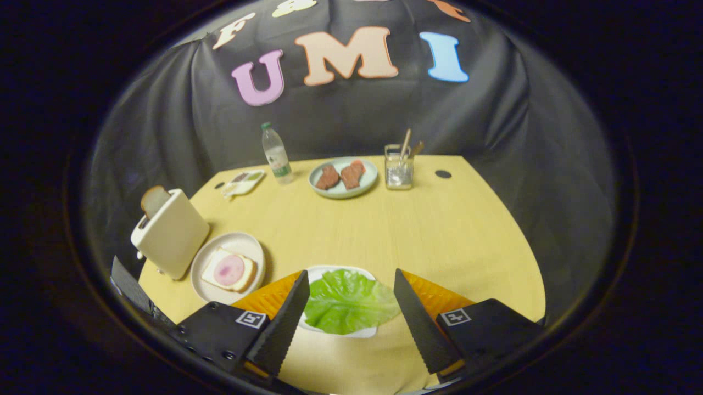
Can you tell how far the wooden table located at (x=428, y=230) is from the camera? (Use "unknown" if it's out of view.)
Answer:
36.7cm
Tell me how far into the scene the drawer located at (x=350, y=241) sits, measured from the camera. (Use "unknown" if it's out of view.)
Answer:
unknown
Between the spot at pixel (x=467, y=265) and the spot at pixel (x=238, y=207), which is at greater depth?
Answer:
the spot at pixel (x=238, y=207)
